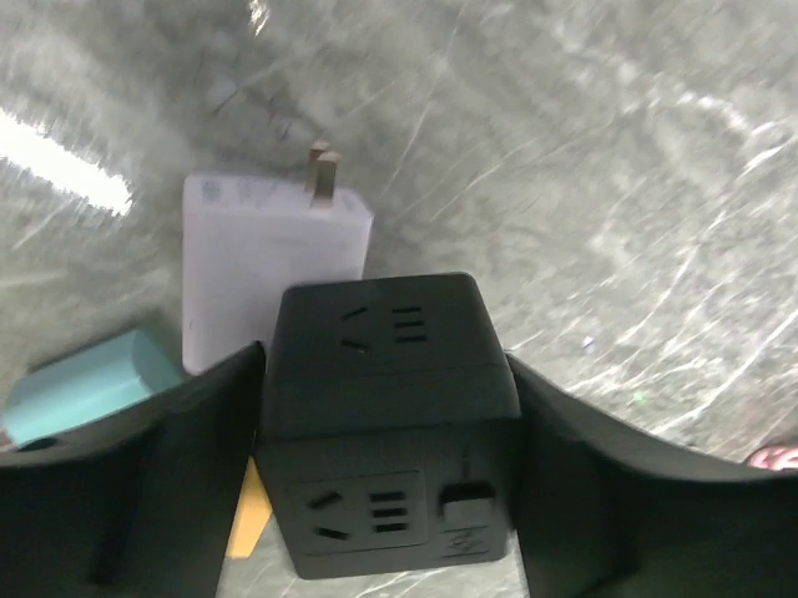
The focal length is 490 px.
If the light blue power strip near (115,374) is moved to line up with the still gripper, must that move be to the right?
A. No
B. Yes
B. Yes
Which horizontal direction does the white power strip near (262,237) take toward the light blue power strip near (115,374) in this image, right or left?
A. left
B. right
A. left
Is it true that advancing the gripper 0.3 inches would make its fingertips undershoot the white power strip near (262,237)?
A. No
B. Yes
B. Yes
